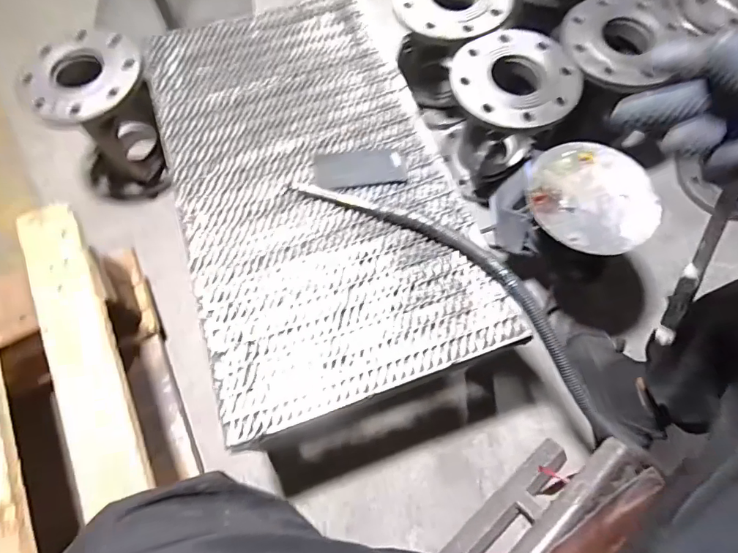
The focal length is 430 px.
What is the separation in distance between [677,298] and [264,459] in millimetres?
591

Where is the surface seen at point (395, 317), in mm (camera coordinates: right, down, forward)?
(35, 53, 560)

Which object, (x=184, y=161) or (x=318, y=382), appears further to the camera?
(x=184, y=161)

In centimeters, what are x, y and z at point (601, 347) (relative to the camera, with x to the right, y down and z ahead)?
(35.7, 11.0, 66.5)

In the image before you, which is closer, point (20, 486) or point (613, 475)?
point (613, 475)

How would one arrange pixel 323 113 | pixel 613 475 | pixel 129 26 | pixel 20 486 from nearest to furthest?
1. pixel 613 475
2. pixel 20 486
3. pixel 323 113
4. pixel 129 26

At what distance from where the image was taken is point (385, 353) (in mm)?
540

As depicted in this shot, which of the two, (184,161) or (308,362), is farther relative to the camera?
(184,161)

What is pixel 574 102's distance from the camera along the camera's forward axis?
26.47 inches

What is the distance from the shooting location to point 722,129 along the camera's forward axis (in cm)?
28.5

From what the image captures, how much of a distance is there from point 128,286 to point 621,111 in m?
0.73

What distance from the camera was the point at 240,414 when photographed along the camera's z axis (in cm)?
51.2

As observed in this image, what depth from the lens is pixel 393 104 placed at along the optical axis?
26.99 inches

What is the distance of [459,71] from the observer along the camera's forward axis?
0.67 meters

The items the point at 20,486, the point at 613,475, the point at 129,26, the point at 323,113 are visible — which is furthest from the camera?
the point at 129,26

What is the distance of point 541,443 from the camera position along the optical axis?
26.67 inches

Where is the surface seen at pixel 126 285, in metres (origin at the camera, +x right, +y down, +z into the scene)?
(-0.408, 0.015, 0.729)

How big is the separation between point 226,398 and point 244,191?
0.972 ft

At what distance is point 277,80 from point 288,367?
46.6 cm

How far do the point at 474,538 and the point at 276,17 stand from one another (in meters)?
0.89

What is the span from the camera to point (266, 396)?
525 millimetres

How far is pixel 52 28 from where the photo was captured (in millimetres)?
964

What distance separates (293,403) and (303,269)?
0.575 feet
